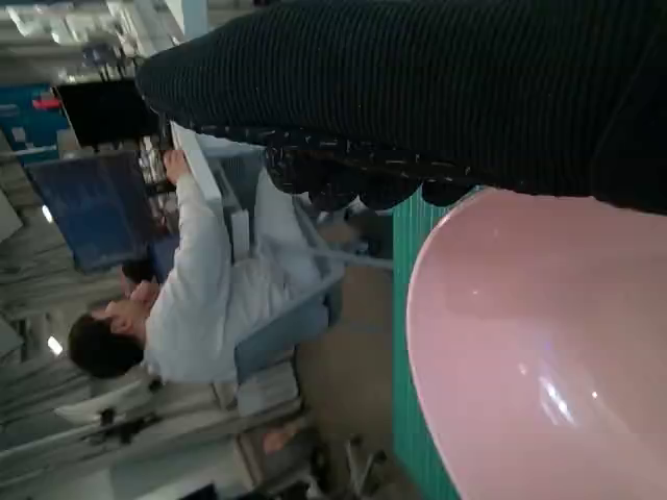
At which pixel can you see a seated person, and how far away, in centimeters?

(199, 302), 108.8 cm

